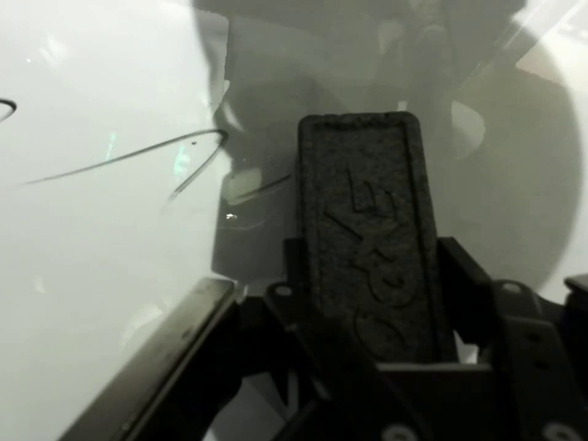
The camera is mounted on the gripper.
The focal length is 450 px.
So how far away from us is the eraser at pixel 365,184 in this picture in mm?
Answer: 159mm
At what distance from the camera does point 223,152 appear in mm?
Answer: 198mm
From where this photo was taken, how far away is point 354,132 in mm?
Answer: 166mm
How far is point 522,299 from the eraser at pixel 365,184 in mm?
Answer: 63mm
Let me check the distance from point 33,180 to point 552,399. Report lengths in mm.
Answer: 194mm
Tell me the distance from the viewpoint to point 552,399. Report lengths in mm.
Answer: 78mm
